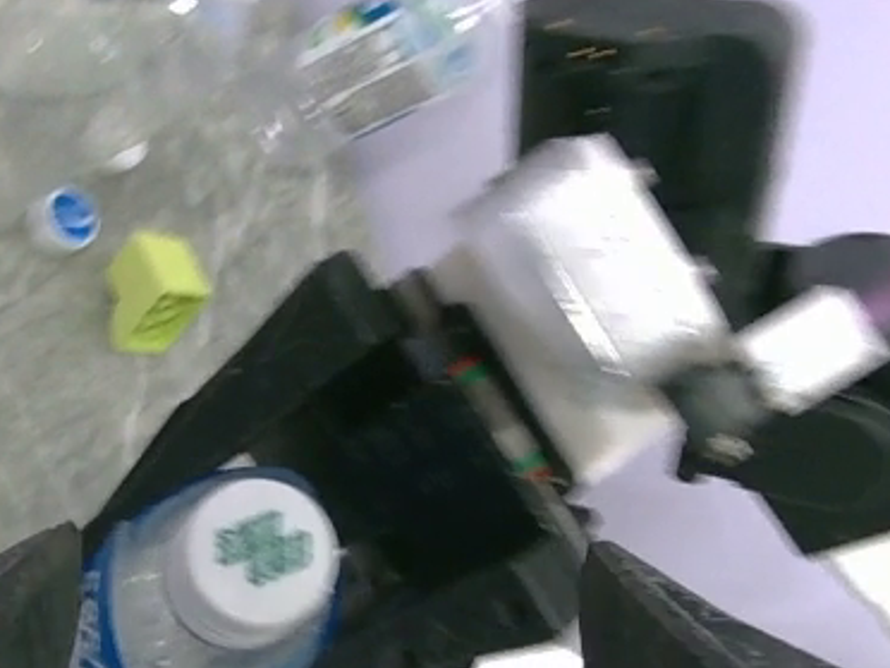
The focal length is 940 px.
### Is the gripper pointing at the cap at (252, 568) tightly enough, meaning within 4.2 centimeters?
yep

### The yellow-green block at (156, 276), left or right of the fingertips, and how much? Measure in centimeters.
left by 10.1 centimeters

### how far ahead of the gripper tips is the cap at (252, 568) along its axis
Measure in centimeters.
about 1.3 centimeters

### Is the pointing axis of your fingers within 2 centimeters of the bottle at (209, 592)?
nope

